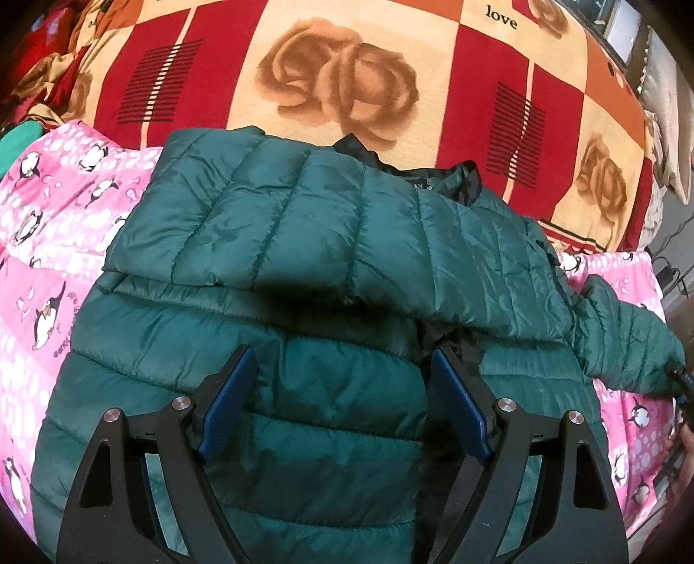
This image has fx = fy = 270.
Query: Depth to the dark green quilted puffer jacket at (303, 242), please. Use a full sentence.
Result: The depth of the dark green quilted puffer jacket at (303, 242) is 0.145 metres.
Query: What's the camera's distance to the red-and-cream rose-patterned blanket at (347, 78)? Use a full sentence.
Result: The depth of the red-and-cream rose-patterned blanket at (347, 78) is 0.251 metres.
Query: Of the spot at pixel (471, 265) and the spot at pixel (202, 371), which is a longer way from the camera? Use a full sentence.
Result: Measured from the camera, the farther of the spot at pixel (471, 265) and the spot at pixel (202, 371) is the spot at pixel (471, 265).
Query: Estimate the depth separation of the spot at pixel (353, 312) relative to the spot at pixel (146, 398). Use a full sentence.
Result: The distance from the camera to the spot at pixel (353, 312) exceeds that to the spot at pixel (146, 398) by 0.059 metres.
